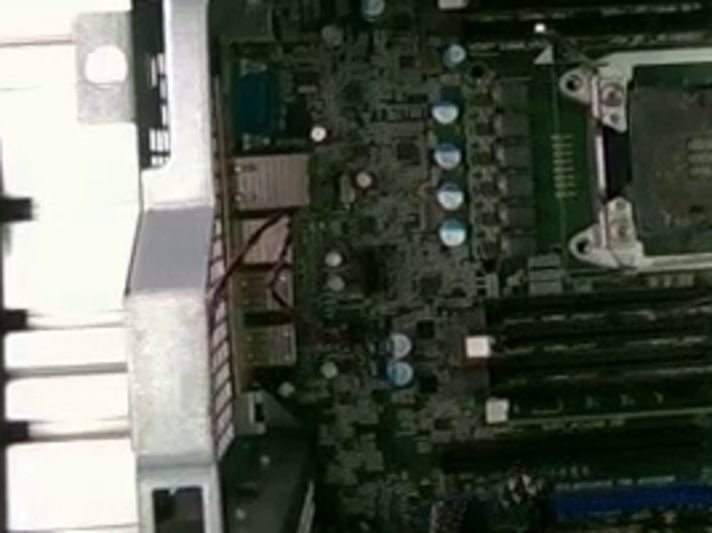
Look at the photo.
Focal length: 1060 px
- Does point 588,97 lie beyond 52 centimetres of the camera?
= no
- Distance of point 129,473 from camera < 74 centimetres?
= yes
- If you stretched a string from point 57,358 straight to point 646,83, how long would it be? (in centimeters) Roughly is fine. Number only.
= 23
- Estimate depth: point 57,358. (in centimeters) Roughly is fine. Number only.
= 39
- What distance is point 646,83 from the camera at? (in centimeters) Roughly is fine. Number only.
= 35
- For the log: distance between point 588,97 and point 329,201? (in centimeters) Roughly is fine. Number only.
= 10
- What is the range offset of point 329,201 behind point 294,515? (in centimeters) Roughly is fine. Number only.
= 5
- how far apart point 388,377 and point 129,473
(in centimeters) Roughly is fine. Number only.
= 10
